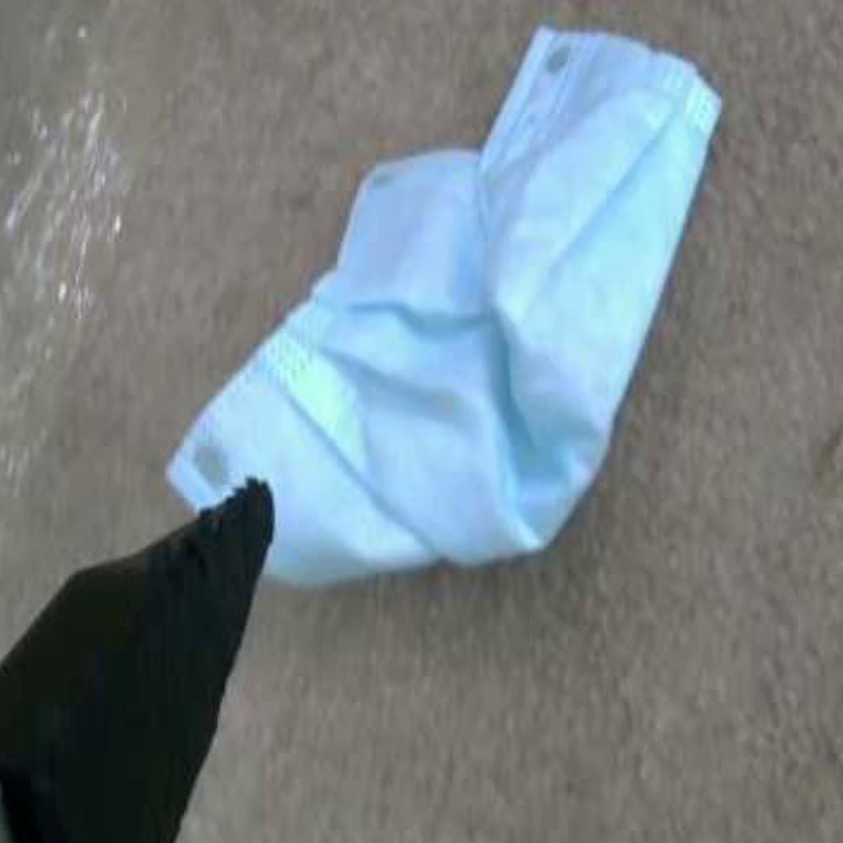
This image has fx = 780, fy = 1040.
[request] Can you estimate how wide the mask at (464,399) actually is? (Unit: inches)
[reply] About 3.1in across.
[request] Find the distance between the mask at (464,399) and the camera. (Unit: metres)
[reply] 0.168m, roughly.
